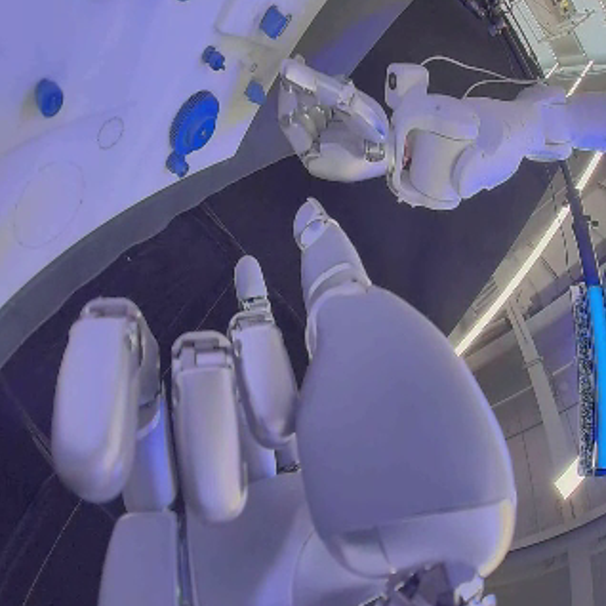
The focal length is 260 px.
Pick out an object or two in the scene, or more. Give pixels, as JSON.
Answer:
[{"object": "board", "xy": [42, 33]}]

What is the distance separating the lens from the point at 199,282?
2.639 ft

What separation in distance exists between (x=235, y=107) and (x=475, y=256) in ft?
4.247

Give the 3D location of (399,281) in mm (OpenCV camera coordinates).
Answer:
(446, -84, 1142)

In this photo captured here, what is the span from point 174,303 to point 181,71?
2.231 ft

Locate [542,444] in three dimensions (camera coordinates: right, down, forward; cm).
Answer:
(243.9, 114.8, 175.2)

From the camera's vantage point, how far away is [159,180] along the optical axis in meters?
0.264

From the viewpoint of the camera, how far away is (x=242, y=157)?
46.1cm

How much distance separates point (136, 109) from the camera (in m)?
0.161

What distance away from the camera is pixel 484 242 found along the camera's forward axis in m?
1.130

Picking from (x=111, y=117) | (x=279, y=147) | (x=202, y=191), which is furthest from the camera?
(x=279, y=147)

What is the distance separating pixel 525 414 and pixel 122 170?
3.288 metres

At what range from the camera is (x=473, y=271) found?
1164mm

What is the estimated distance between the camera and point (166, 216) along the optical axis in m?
0.349

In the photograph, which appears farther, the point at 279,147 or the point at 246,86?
the point at 279,147

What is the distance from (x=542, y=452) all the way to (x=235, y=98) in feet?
10.491

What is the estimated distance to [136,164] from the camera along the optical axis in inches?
8.21

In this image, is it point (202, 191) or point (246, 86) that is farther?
point (202, 191)
